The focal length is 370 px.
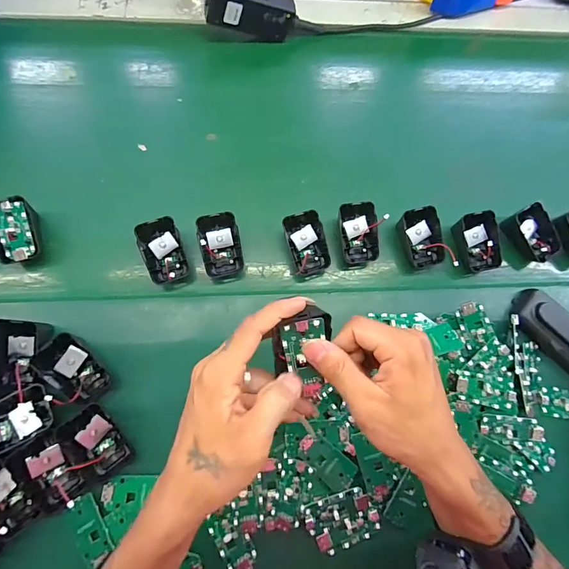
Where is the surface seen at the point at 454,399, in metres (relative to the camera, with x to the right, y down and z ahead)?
(0.177, 0.117, 0.395)

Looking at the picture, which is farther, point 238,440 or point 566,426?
point 566,426

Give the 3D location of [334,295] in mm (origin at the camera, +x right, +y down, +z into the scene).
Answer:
(59, 10, 432)

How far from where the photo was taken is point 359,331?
26.6 centimetres

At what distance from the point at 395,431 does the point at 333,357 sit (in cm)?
6.0

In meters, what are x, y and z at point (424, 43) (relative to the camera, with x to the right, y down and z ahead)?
(0.254, -0.435, 0.631)

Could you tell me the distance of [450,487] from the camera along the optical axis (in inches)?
10.09

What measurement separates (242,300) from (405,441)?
23.4 centimetres

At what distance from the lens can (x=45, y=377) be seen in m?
0.37

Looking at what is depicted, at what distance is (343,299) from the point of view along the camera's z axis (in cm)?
43.0

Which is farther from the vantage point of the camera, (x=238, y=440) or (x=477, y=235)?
(x=477, y=235)

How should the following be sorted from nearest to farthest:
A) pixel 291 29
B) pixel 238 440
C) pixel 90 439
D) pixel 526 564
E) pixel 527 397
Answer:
1. pixel 238 440
2. pixel 526 564
3. pixel 90 439
4. pixel 527 397
5. pixel 291 29

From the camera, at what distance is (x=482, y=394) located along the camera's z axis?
1.295ft

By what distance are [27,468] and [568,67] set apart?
0.97 meters

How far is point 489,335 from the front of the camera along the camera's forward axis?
0.41 metres

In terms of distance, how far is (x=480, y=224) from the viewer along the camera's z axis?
43.6 cm

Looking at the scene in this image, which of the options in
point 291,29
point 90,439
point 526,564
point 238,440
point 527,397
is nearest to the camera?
point 238,440

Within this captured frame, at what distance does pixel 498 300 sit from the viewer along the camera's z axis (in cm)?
44.8

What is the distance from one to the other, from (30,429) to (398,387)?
33.5 cm

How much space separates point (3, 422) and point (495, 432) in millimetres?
485

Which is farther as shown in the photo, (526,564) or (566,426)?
(566,426)

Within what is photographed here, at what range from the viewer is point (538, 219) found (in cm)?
45.1

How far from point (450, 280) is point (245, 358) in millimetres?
314
